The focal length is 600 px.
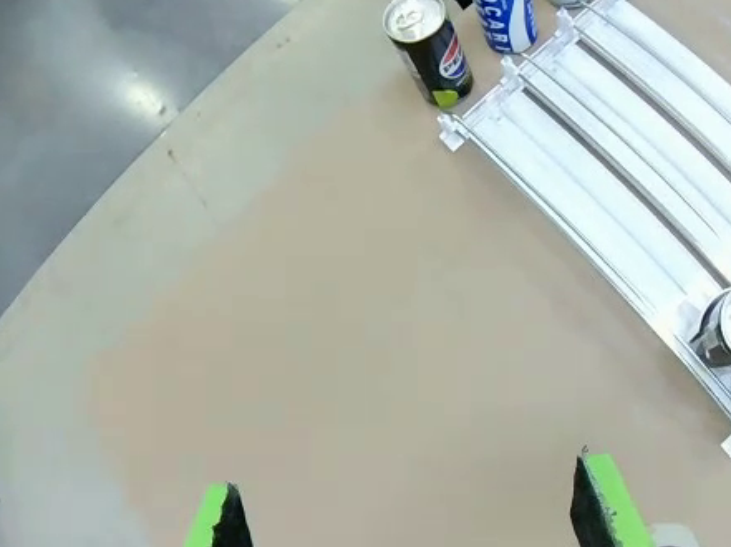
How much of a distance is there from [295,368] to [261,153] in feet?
4.144

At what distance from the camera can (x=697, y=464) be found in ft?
1.359

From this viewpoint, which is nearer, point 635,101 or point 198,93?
point 635,101

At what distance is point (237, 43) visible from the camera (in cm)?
184.7

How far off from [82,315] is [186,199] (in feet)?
1.727

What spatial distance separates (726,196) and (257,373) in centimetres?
45.5

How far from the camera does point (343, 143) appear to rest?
22.88 inches

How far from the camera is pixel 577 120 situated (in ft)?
1.649

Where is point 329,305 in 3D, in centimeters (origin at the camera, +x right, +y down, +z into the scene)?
(-3.3, 2.9, 54.9)

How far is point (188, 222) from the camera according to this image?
1.739 metres

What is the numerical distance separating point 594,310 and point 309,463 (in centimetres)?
28.3

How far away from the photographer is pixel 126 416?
0.602m

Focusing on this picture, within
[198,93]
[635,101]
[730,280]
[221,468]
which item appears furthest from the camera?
[198,93]

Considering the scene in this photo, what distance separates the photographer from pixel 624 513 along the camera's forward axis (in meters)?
0.108

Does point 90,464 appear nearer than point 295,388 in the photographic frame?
No

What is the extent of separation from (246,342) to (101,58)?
1.981 meters

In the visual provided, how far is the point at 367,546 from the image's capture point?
489 millimetres

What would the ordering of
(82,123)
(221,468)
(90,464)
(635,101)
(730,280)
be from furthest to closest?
1. (82,123)
2. (90,464)
3. (221,468)
4. (635,101)
5. (730,280)

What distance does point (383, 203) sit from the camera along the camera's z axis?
553 millimetres

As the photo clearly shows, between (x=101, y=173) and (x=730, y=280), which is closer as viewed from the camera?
(x=730, y=280)

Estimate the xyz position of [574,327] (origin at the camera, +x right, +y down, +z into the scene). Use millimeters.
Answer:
(172, 43, 473)

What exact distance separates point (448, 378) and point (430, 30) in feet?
0.940

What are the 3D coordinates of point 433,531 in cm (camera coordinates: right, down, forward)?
(5.8, 21.7, 47.3)
